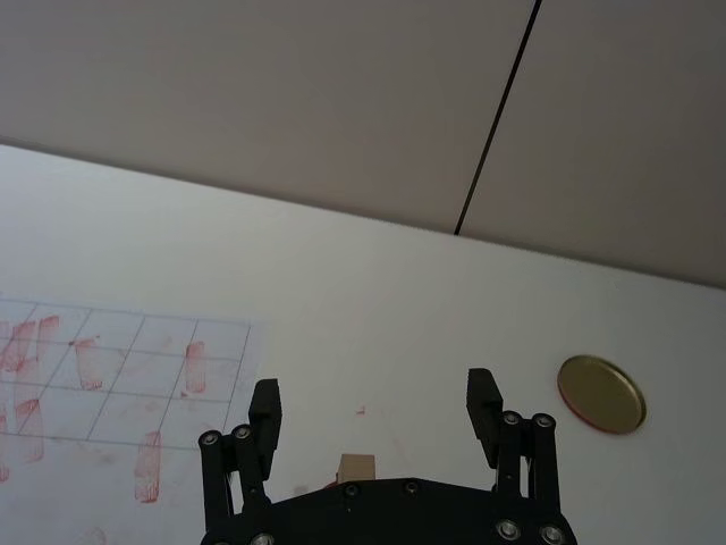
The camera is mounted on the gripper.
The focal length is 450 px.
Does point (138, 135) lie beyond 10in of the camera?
Yes
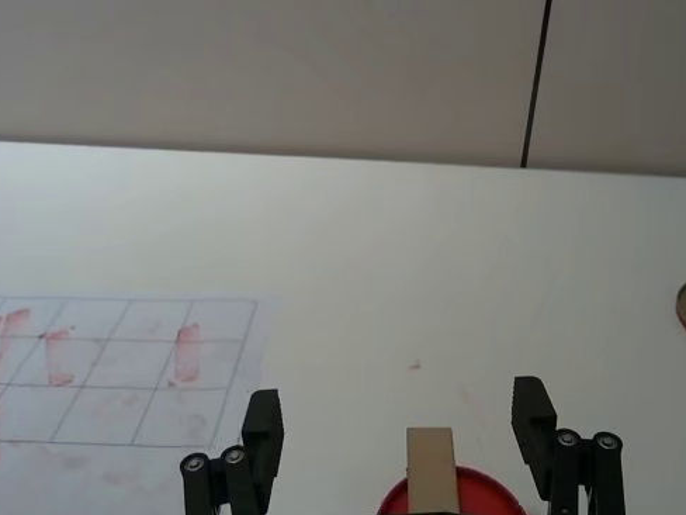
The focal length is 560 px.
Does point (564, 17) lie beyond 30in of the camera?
No
